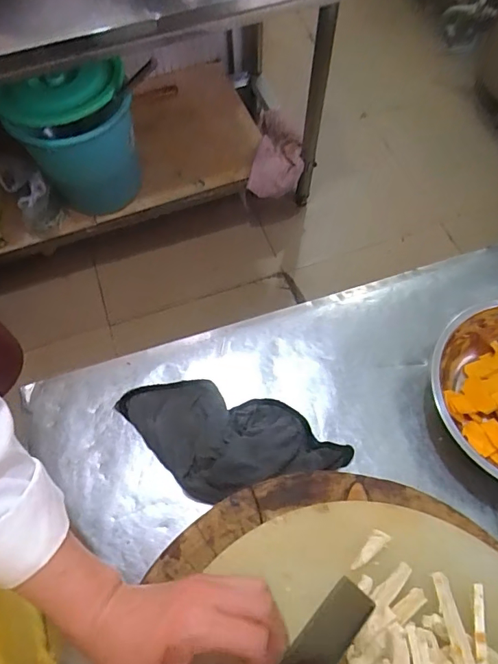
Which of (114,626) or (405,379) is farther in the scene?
(405,379)

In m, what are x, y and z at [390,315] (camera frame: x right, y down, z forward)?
(0.191, -0.022, 0.643)

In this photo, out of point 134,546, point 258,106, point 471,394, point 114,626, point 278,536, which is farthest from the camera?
point 258,106

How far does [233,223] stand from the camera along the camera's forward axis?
5.815ft

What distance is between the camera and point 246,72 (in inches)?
83.69

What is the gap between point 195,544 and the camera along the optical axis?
17.44 inches

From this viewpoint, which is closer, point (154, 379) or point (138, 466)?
point (138, 466)

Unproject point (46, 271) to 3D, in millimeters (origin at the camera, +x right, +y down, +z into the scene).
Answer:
(-723, -217, 1697)

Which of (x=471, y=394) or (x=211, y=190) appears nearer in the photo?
(x=471, y=394)

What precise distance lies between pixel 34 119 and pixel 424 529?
131.3 cm

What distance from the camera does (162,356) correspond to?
62.1cm

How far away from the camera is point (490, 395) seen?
1.894ft

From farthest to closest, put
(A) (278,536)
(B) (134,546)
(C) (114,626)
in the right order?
(B) (134,546) → (A) (278,536) → (C) (114,626)

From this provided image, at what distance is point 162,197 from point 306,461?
1.188m

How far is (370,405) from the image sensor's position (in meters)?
0.584

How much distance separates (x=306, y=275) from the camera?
1.854 meters

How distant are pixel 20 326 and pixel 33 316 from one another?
0.054m

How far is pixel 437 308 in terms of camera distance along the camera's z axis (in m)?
0.673

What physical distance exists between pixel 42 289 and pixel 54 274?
2.80 inches

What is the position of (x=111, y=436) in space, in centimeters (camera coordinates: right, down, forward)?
(-16.3, 12.4, 56.5)

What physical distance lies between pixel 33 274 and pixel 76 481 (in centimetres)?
133.8

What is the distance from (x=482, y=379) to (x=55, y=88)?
1209 millimetres

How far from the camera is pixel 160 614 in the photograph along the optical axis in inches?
13.20
